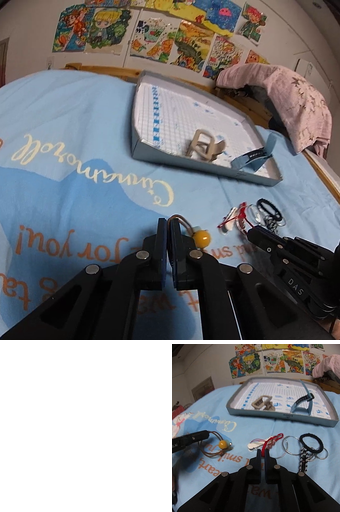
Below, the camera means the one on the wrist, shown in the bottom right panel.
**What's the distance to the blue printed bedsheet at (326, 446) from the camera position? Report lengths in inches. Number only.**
4.4

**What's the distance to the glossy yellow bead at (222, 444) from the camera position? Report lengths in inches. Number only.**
5.5

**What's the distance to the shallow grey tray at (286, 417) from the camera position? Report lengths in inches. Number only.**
7.4

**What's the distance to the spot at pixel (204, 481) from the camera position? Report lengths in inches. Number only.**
3.5

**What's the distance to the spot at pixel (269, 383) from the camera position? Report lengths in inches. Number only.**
13.3

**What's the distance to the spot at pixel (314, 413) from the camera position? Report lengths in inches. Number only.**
7.8

